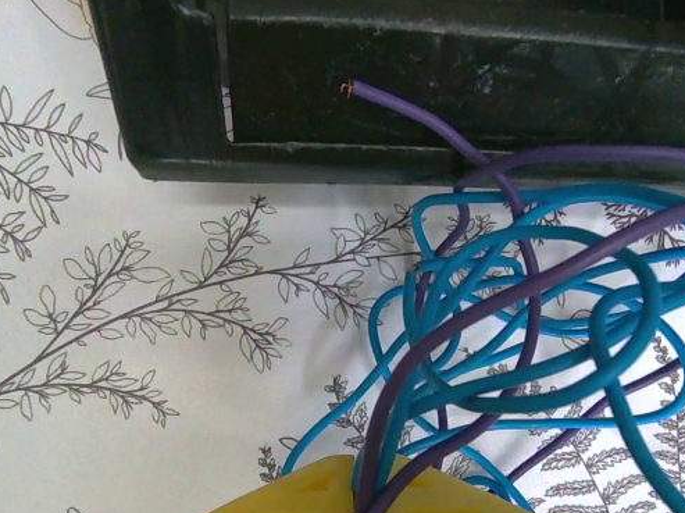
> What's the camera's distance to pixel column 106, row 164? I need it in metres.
~0.110 metres
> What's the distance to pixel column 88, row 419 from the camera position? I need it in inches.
~4.1 inches
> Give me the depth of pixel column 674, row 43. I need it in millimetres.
~78 millimetres
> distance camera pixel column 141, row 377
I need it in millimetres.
~106 millimetres
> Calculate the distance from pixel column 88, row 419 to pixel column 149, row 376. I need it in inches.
~0.6 inches
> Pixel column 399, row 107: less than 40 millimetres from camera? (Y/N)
N
